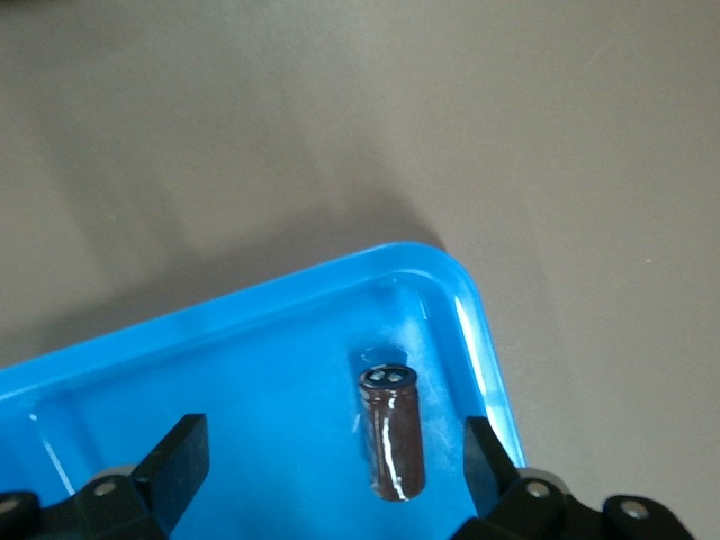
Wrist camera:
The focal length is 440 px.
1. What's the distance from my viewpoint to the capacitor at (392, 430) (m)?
The capacitor at (392, 430) sits about 0.210 meters away.
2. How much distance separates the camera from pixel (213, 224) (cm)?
About 21.6 centimeters.
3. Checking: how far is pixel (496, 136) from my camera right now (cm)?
It's about 21.3 centimeters away.
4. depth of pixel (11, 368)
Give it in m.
0.194 meters.
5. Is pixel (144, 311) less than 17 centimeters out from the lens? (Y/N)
N
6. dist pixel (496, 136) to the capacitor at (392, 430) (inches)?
Close to 6.0 inches.
